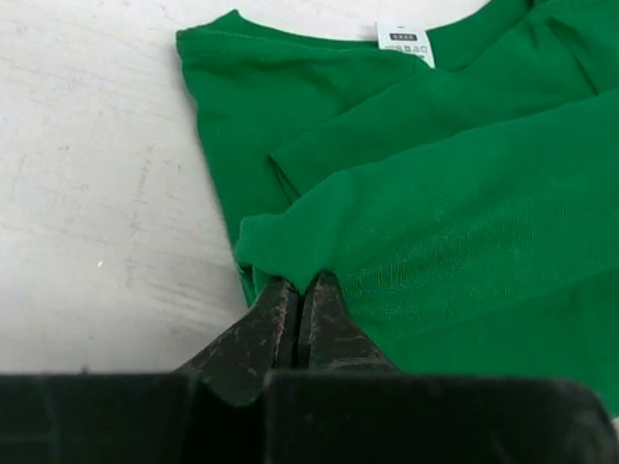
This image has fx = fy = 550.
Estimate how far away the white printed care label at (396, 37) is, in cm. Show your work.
True size ≈ 2.9 cm
Edge pixels: (377, 30), (430, 49)
Size in the image = sqrt((430 - 377)^2 + (49 - 30)^2) = 56 px
Distance from the camera = focal length * true size / size in the image = 550 * 2.9 / 56 = 28.5 cm
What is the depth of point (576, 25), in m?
0.294
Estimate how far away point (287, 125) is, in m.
0.253
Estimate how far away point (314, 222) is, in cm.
14.9
